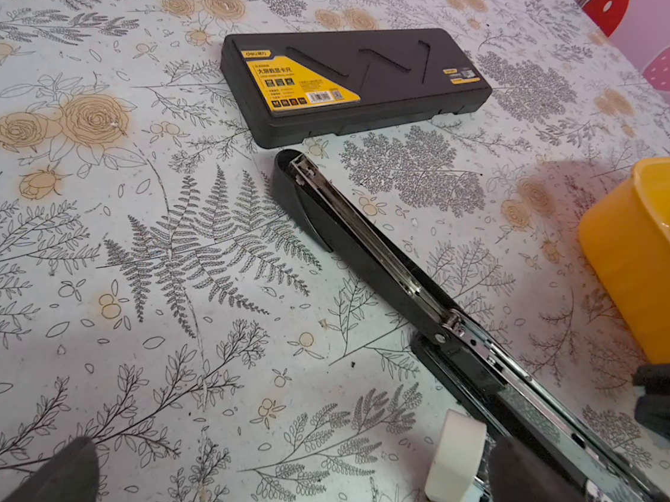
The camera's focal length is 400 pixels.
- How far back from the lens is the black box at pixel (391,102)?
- 328 mm.
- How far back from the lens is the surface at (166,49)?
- 294 mm.
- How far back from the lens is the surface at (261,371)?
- 217 mm.
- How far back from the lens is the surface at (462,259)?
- 312 mm.
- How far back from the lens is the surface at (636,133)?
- 523 mm.
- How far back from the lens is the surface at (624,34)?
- 692 mm.
